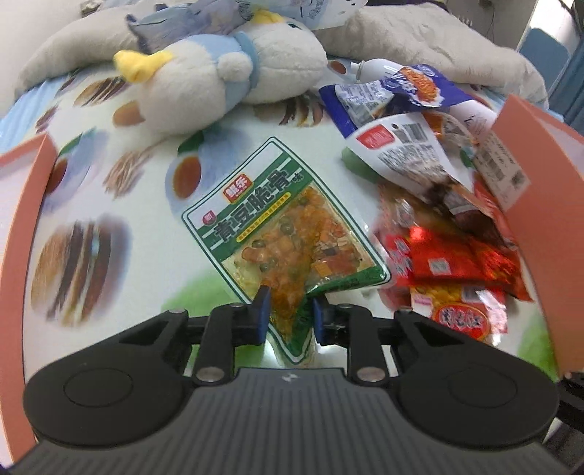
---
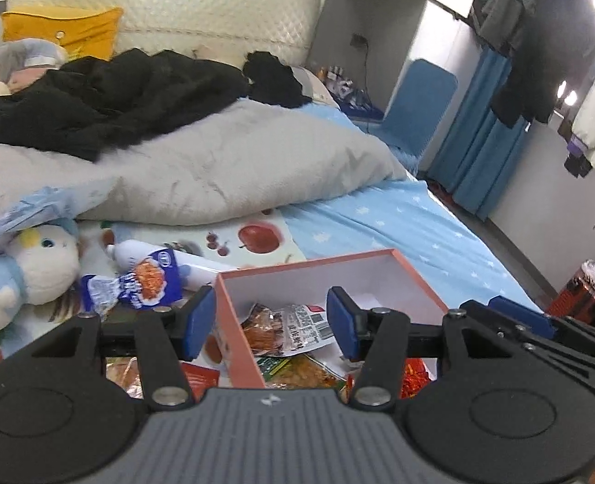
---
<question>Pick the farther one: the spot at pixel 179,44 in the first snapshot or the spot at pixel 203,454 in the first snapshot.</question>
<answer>The spot at pixel 179,44 in the first snapshot</answer>
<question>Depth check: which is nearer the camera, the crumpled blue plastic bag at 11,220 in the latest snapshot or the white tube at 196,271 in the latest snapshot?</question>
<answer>The crumpled blue plastic bag</answer>
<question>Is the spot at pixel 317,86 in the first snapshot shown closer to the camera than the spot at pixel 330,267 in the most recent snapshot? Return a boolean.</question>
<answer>True</answer>
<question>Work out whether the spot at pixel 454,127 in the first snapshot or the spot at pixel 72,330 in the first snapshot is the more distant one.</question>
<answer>The spot at pixel 454,127 in the first snapshot</answer>
